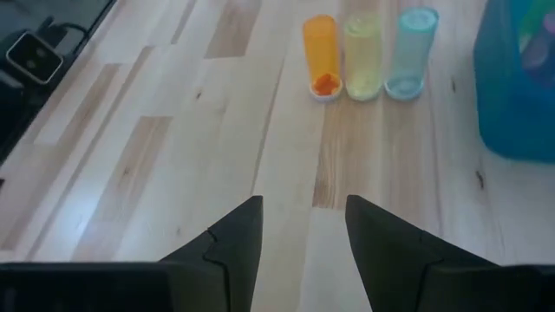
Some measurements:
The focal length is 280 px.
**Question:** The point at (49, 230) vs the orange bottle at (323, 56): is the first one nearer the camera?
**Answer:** nope

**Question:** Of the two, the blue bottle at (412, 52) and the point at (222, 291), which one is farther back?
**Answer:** The blue bottle at (412, 52) is deeper.

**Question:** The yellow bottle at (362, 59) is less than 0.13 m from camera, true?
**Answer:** nope

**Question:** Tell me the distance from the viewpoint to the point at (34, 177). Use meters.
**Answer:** Maybe 0.26 m.

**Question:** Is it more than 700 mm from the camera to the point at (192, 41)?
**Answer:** nope

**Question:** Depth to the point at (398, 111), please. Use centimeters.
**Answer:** Close to 21 cm.

